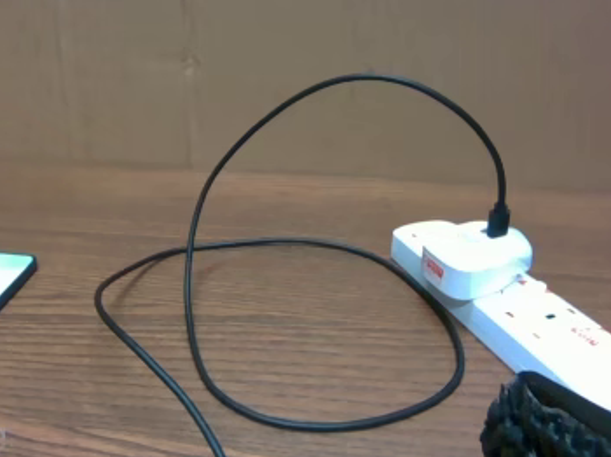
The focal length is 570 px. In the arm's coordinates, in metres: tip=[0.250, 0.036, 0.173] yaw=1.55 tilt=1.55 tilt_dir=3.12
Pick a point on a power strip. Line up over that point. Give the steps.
Power strip: at (470, 266)
Where the gripper would land: below the image
Gap right in the image ≈ 0.152 m
Gap up in the image ≈ 0.241 m
Image right, in the arm's axes = (cos(yaw), sin(yaw)) = (cos(1.55), sin(1.55)) = (0.021, 1.000)
Image up, in the arm's axes = (-sin(yaw), cos(yaw)) = (-1.000, 0.021)
Move = gap right · image right + gap up · image up = 0.152 · (0.021, 1.000) + 0.241 · (-1.000, 0.021) = (-0.238, 0.157) m
Target = tip + move = (0.250, 0.036) + (-0.238, 0.157) = (0.012, 0.193) m
Distance to move = √((-0.238)² + 0.157²) = 0.285 m
Already lined up (within 0.02 m)? 0.285 ≥ 0.02, so no
